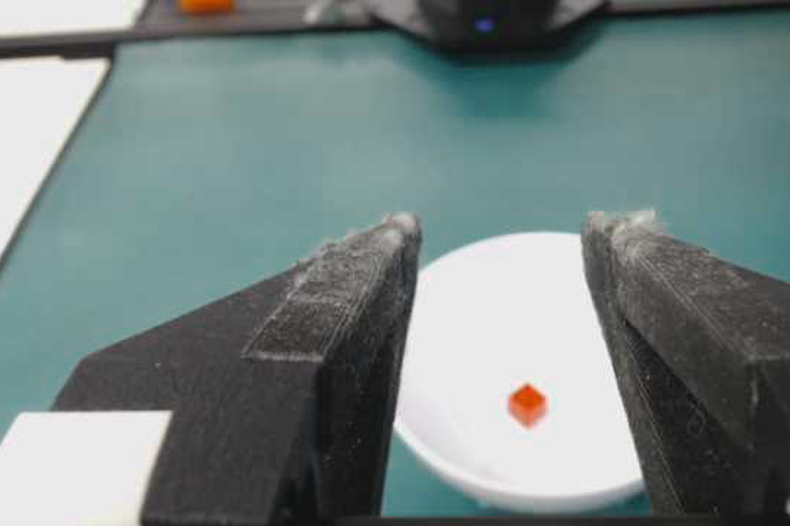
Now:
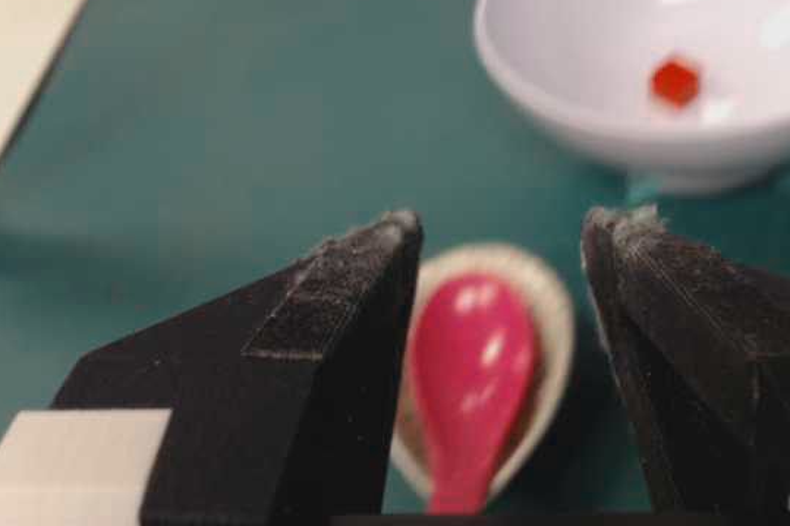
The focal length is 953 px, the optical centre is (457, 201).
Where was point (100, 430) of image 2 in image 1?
on the gripper
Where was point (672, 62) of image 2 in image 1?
[525, 388]
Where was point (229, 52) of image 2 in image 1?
[156, 296]
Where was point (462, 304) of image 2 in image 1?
out of view
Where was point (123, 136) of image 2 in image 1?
[53, 373]
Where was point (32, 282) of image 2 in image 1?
out of view
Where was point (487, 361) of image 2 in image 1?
out of view
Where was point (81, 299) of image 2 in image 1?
out of view
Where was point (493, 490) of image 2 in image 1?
out of view
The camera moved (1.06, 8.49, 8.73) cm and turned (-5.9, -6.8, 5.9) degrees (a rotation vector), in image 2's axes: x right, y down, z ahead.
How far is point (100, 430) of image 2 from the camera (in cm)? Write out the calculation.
Match in image 1: it moves with the camera, so can't triangulate
Estimated depth ≈ 8.2 cm
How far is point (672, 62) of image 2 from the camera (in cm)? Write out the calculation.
Match in image 1: (525, 388)
Lens distortion: small
Without the rotation = (525, 388) rotated by (5.9, 6.8, -5.9) degrees = (652, 276)
Shift in y = 276 − 62 = 214 px
Pixels from centre = 276 − 201 = 75 px
Depth = (focal length × move down − pixels from centre × move ahead) / shift = (953 × 8.49 − 75 × 8.73) / 214 = (8090.97 − 654.75) / 214 = 7436.22 / 214 = 34.7 cm
